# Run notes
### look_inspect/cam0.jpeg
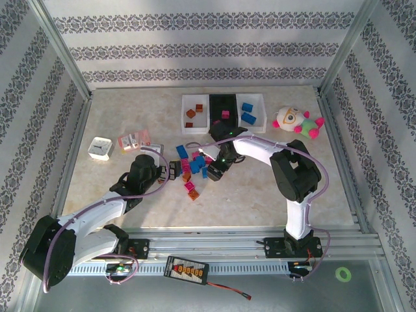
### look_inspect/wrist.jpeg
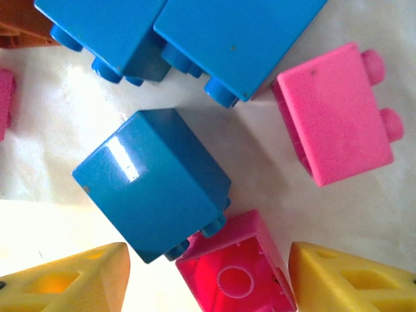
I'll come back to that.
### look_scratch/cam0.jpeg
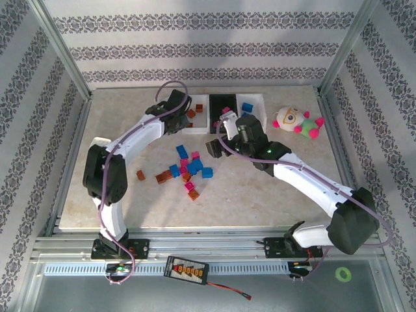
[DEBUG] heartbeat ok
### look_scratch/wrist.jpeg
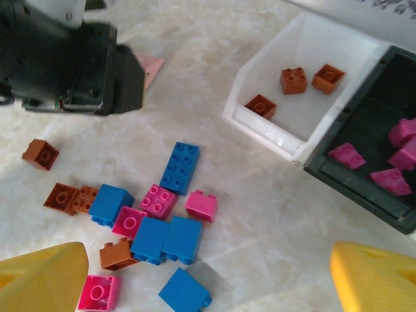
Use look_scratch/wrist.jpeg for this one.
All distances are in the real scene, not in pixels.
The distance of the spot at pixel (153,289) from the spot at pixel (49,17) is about 26 centimetres.
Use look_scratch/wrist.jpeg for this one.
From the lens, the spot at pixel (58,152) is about 37 centimetres away.
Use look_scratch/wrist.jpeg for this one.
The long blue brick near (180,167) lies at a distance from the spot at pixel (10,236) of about 23 centimetres.
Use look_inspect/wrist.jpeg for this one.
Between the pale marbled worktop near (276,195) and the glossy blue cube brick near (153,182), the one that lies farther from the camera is the pale marbled worktop.
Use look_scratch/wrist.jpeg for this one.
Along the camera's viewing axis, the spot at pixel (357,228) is 28 centimetres out.
